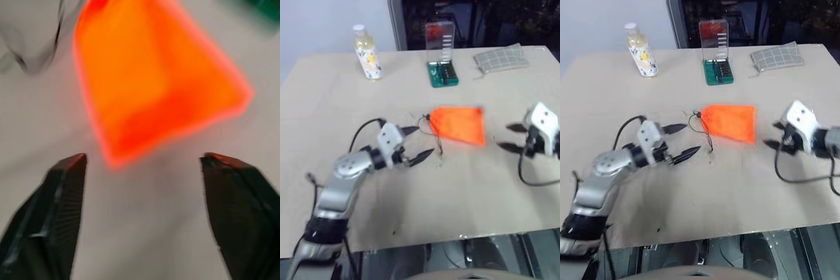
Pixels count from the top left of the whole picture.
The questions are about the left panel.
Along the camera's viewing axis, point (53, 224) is 5.9 cm out.
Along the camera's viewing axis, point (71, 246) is 7.2 cm out.
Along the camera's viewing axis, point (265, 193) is 6.7 cm out.
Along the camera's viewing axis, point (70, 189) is 7.2 cm out.
